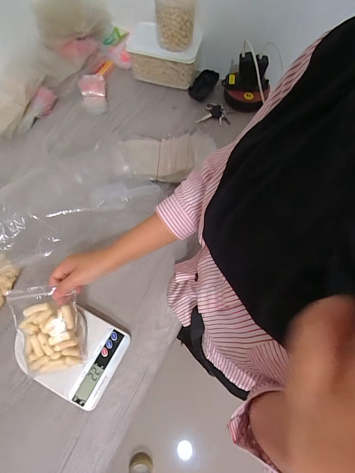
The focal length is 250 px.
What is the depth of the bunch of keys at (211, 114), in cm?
67.7
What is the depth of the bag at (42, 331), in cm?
39.9
